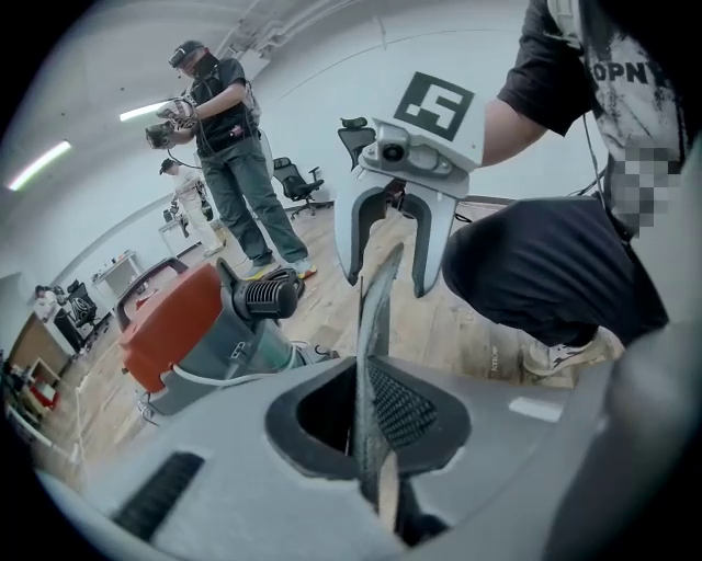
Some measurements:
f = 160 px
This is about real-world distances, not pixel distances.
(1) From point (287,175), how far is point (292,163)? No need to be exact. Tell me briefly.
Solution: The 3D distance between point (287,175) and point (292,163) comes to 37 centimetres.
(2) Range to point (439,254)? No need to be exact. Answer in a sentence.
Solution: Relative to the camera, point (439,254) sits at a depth of 12 centimetres.
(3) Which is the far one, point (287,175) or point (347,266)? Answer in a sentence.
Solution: Of the pair point (287,175) and point (347,266), the one farther out is point (287,175).
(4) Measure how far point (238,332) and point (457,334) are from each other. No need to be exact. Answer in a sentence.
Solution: The segment joining point (238,332) and point (457,334) has a length of 59 centimetres.
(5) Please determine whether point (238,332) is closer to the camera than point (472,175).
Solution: yes
